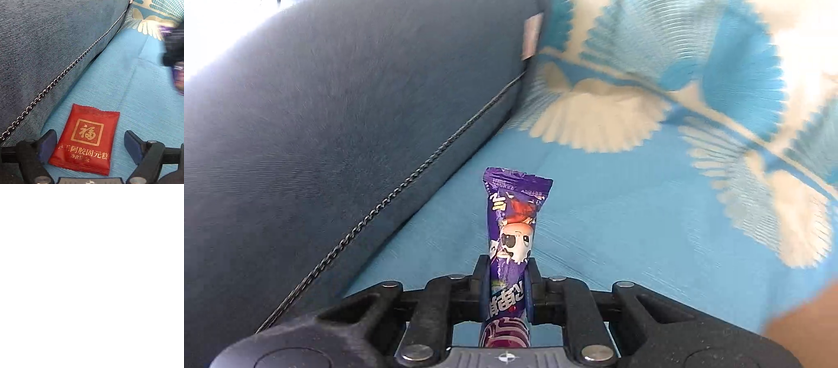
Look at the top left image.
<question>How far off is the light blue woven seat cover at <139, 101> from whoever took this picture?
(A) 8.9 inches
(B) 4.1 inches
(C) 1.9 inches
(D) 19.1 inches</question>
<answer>A</answer>
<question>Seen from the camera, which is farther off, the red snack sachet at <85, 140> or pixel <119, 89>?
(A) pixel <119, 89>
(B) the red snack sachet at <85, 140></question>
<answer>A</answer>
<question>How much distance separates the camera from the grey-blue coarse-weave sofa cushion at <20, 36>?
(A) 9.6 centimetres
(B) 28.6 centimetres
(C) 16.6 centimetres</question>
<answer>A</answer>
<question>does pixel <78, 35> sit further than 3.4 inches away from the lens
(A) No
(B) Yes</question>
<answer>B</answer>
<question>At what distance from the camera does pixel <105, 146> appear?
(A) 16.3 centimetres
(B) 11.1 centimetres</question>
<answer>A</answer>
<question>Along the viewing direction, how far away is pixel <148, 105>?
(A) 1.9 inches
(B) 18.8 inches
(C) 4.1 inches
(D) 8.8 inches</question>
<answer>D</answer>
